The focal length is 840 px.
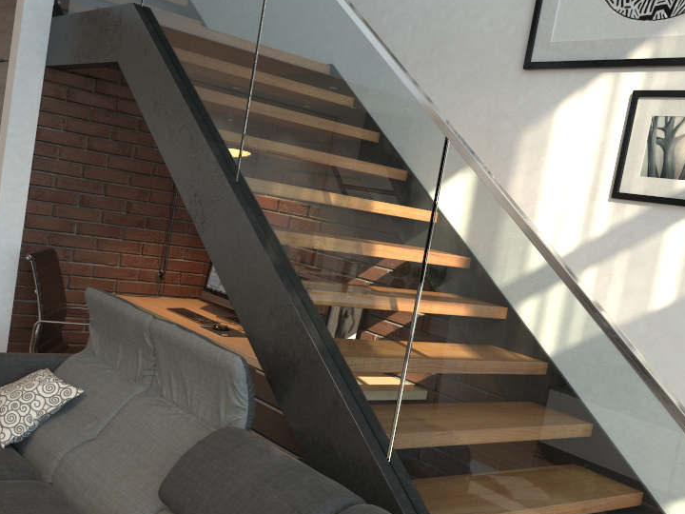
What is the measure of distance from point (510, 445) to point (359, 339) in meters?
0.63

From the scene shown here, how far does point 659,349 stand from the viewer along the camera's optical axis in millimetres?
3051

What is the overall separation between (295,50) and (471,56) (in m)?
1.22

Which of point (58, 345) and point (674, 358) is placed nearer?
point (674, 358)

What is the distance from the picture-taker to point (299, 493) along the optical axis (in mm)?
2256

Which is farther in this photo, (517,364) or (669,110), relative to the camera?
(669,110)

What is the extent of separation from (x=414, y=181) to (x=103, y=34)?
2350 millimetres

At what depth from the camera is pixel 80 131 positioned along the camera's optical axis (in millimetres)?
4906

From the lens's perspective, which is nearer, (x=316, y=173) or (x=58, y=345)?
(x=316, y=173)

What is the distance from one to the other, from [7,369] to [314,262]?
1602 millimetres

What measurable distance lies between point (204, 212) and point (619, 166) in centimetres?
159

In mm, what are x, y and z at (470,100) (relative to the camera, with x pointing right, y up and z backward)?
(580, 708, -3873)

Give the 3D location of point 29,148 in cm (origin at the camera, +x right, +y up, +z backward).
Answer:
(-176, 61, -474)

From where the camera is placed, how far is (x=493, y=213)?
220cm

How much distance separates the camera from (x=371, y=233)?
2559 mm

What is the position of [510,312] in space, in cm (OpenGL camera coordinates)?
(42, -14, -213)

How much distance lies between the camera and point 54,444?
312 centimetres

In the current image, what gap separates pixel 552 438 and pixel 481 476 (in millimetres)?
243

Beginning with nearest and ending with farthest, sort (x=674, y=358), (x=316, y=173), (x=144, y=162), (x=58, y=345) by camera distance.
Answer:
(x=316, y=173) → (x=674, y=358) → (x=58, y=345) → (x=144, y=162)

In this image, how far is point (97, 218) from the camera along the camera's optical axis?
5.05 meters

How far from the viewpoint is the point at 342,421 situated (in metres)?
2.51

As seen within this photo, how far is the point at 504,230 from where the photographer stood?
2167 mm

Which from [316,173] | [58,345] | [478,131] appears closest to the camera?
[316,173]
